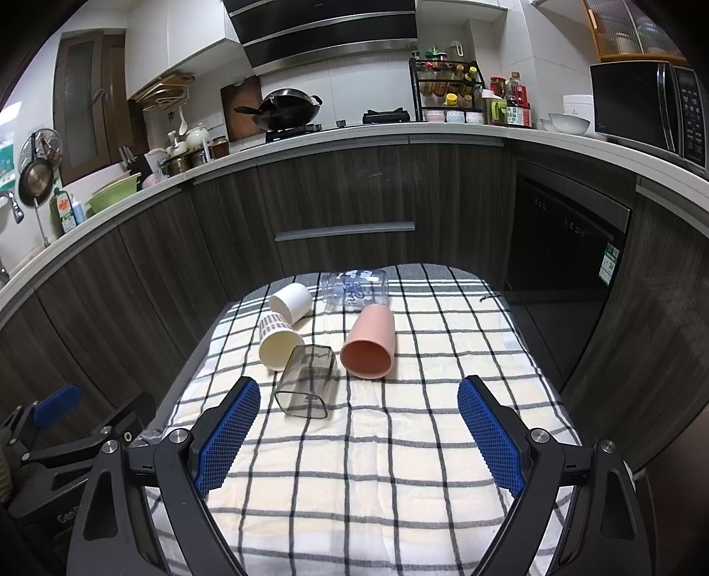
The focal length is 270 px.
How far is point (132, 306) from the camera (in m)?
0.745
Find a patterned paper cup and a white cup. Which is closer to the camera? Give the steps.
Patterned paper cup: at (278, 339), depth ≈ 40.2 cm
White cup: at (290, 301), depth ≈ 49.0 cm
Comparison: 40.2 < 49.0
Closer to the camera: patterned paper cup
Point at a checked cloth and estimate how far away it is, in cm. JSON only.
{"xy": [377, 465], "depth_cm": 28.0}
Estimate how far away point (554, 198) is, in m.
0.588
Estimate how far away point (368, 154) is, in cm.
89.8
